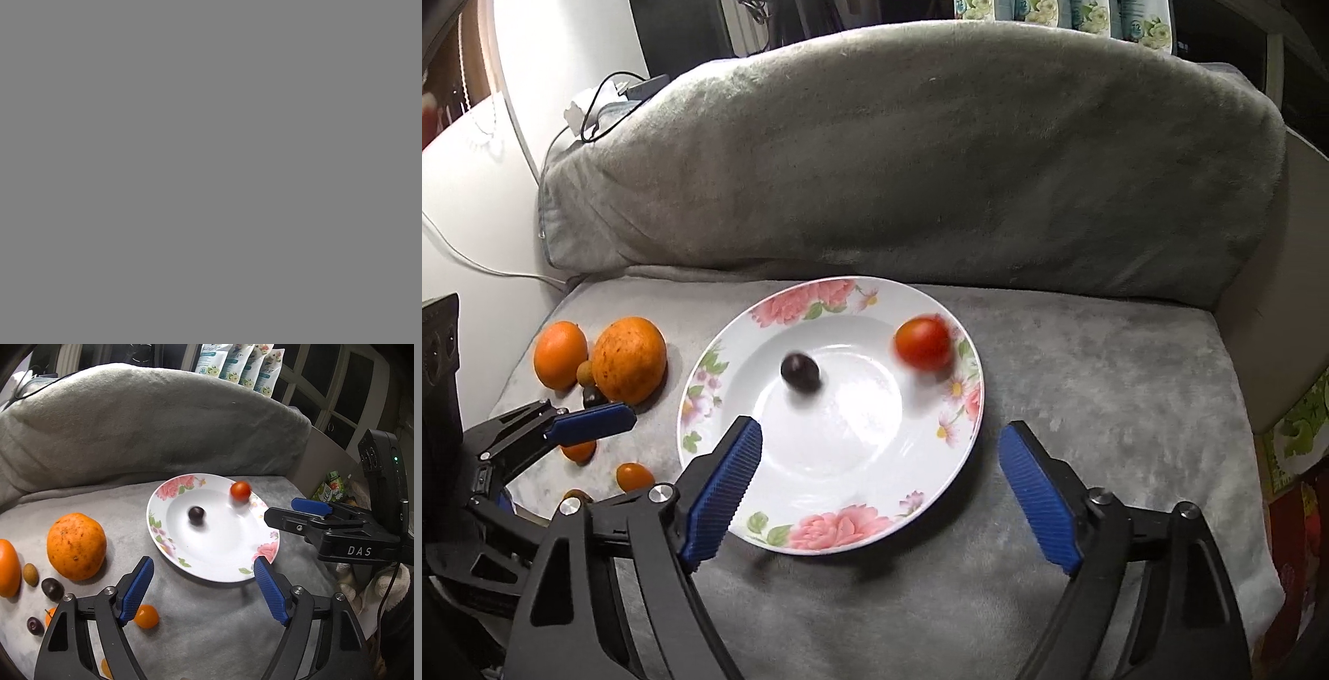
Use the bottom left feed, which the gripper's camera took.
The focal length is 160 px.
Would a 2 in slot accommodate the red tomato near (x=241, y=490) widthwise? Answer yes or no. Yes
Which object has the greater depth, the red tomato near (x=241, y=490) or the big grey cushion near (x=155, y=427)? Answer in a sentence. Looking at the red tomato near (x=241, y=490) and the big grey cushion near (x=155, y=427), the one further back is the red tomato.
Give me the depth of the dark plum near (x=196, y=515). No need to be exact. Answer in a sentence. The scene depth at the dark plum near (x=196, y=515) is 8 in.
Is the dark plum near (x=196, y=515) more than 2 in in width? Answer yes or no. No
